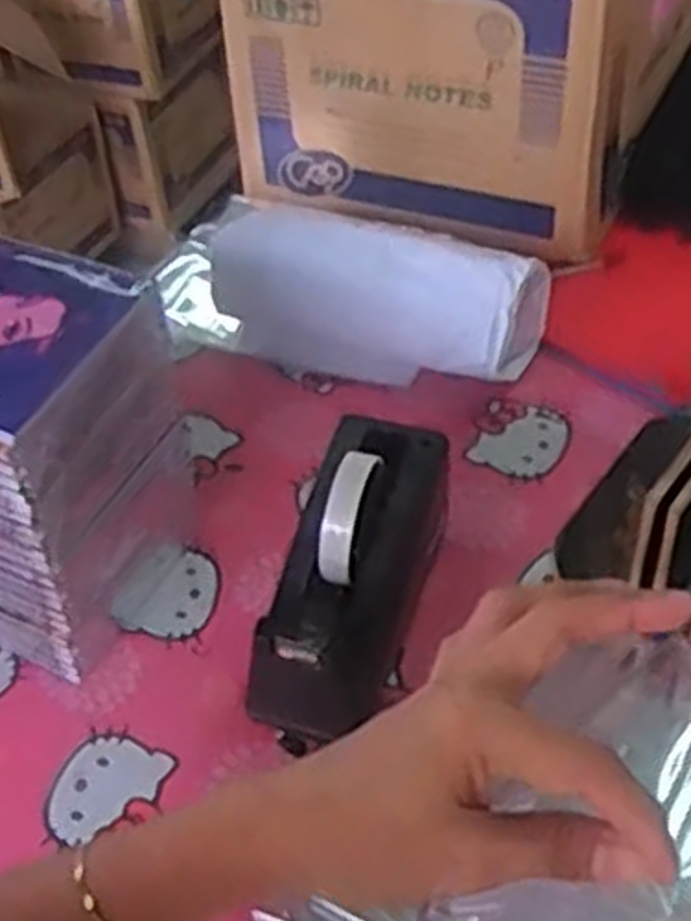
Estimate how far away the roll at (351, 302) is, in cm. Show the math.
Edge pixels: (161, 267), (542, 340)
Real span ≈ 31.7 cm
Span in the image = √((542 - 161)² + (340 - 267)²) = 388 px
Focal length ≈ 1170 px
Depth = focal length · real span / span in the image = 1170 · 31.7 / 388 = 95.6 cm
